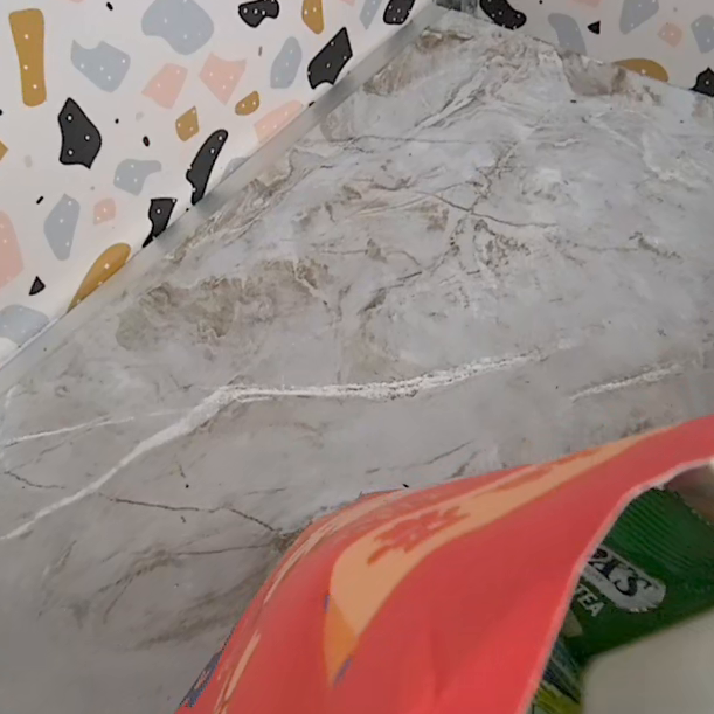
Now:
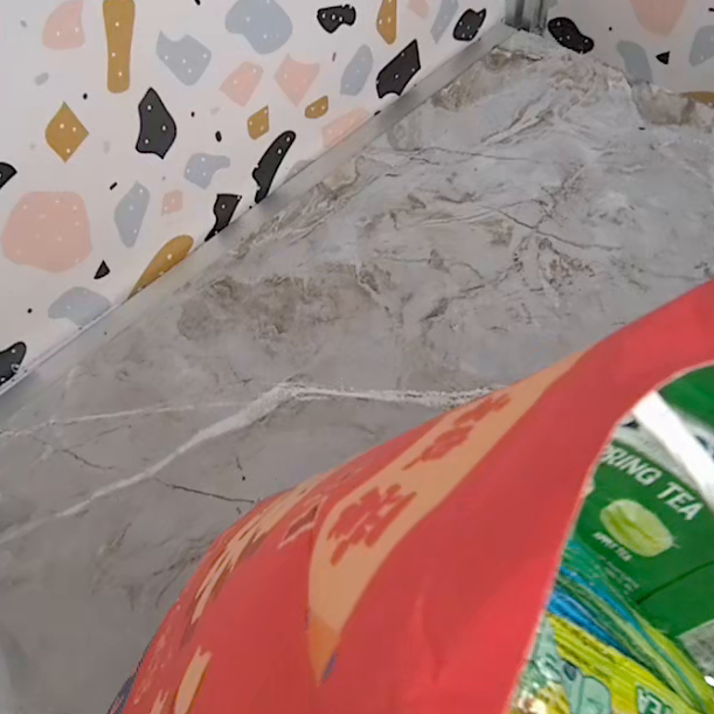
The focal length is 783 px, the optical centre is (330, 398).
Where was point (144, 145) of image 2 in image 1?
[68, 156]
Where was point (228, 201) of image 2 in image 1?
[163, 205]
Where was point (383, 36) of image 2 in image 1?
[310, 26]
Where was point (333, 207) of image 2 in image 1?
[268, 203]
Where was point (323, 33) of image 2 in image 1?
[246, 28]
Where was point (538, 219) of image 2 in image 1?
[472, 200]
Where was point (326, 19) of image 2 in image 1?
[248, 13]
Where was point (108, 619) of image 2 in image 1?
[55, 640]
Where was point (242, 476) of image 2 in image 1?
[186, 483]
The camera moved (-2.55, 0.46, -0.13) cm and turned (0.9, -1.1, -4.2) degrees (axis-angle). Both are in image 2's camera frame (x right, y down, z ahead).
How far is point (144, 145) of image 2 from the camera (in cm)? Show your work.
Same point in image 1: (68, 156)
Lens distortion: small, but non-square pixels can throw off triangulation
Depth by eye ≈ 49.7 cm
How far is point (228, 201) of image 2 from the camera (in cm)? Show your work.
Same point in image 1: (163, 205)
Lens distortion: small, but non-square pixels can throw off triangulation
Depth by eye ≈ 58.0 cm
